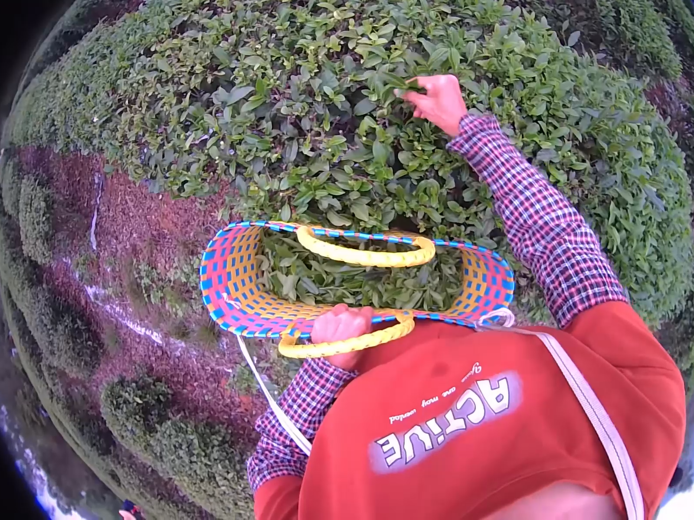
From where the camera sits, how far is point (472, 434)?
0.473 ft

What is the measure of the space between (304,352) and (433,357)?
127 mm

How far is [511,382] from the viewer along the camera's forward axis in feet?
0.556

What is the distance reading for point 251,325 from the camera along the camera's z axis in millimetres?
408

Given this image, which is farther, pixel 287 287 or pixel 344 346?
pixel 287 287

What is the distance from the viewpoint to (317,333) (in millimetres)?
347

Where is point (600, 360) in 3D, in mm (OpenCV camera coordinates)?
(194, 78, 125)

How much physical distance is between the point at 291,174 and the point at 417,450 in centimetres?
43.1

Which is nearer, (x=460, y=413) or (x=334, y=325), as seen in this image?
(x=460, y=413)

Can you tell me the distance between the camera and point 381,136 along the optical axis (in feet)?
1.222

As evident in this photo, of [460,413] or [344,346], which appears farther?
[344,346]

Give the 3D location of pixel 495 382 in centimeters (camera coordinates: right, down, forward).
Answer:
(11.8, 10.0, 17.7)

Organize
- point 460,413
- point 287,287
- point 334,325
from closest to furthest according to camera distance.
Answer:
1. point 460,413
2. point 334,325
3. point 287,287

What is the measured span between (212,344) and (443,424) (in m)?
1.620

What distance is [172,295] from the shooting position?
5.192 ft

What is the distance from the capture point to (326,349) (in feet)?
0.777

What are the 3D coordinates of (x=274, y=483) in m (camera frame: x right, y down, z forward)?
(-0.096, 0.259, 0.225)

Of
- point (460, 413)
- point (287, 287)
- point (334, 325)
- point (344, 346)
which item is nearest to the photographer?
point (460, 413)

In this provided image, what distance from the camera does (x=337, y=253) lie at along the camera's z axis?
241 millimetres

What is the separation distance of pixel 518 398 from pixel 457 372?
66 millimetres

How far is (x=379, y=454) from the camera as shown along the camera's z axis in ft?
0.551

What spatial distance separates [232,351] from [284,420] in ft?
4.844

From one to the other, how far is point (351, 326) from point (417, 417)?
15.8cm
